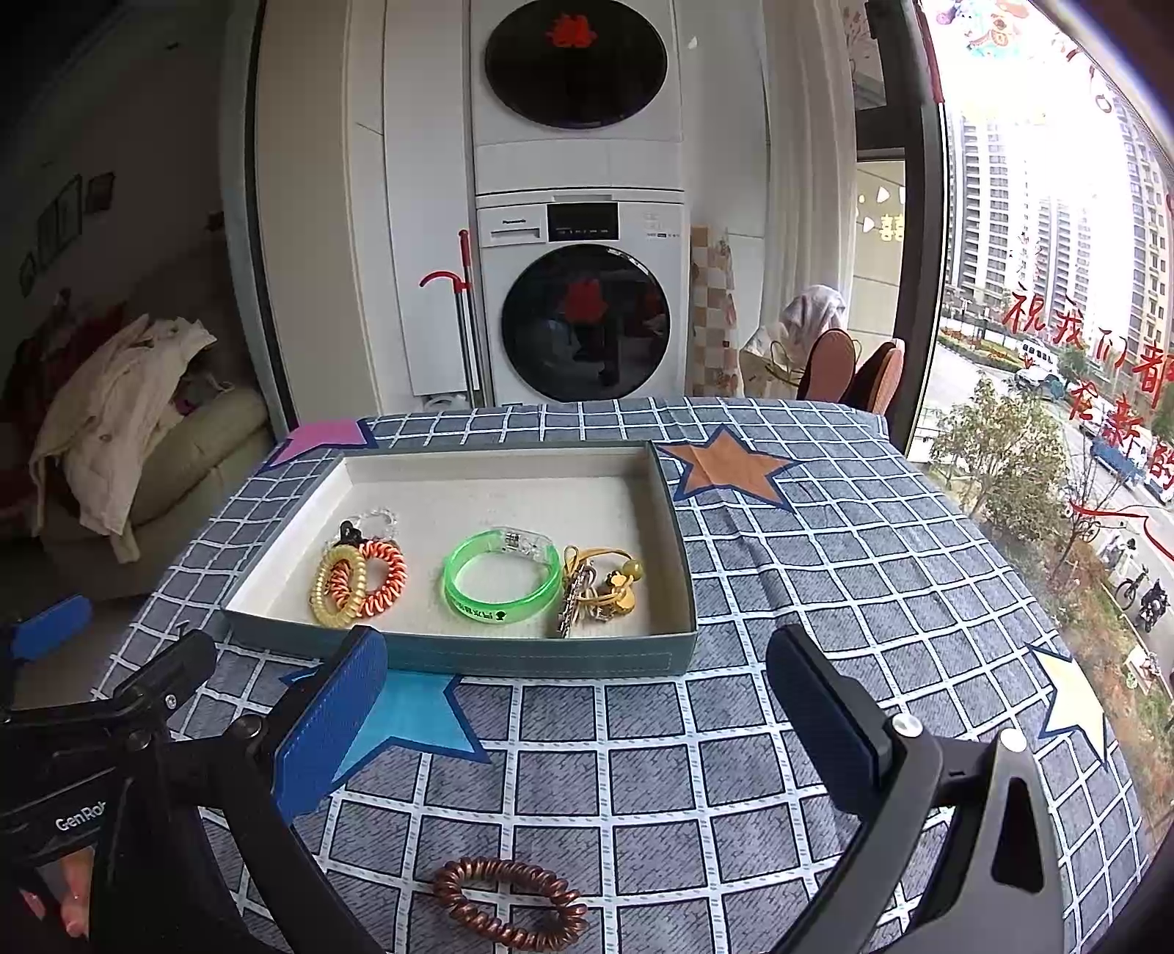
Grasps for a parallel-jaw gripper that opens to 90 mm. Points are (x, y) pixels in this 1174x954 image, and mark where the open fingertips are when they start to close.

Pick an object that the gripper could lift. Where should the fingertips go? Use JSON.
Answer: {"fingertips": [[514, 641], [558, 545]]}

